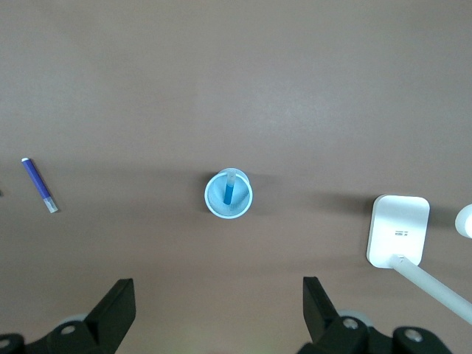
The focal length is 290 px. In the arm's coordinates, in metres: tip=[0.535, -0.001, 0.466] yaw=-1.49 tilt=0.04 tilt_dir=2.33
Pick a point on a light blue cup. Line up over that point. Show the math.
Light blue cup: pixel (215, 189)
Going straight down, the gripper lands at: (236, 178)
Gap right in the image ≈ -0.044 m
Gap up in the image ≈ -0.026 m
Image right, in the arm's axes = (cos(yaw), sin(yaw)) = (cos(-1.49), sin(-1.49)) = (0.081, -0.997)
Image up, in the arm's axes = (-sin(yaw), cos(yaw)) = (0.997, 0.081)
Move = gap right × image right + gap up × image up = -0.044 × (0.081, -0.997) + (-0.026) × (0.997, 0.081) = (-0.029, 0.042) m
Goal = tip + move = (0.535, -0.001) + (-0.029, 0.042) = (0.506, 0.041) m
Length of the move = √((-0.029)² + 0.042²) = 0.051 m
Already lined up (within 0.02 m)? 0.051 ≥ 0.02, so no
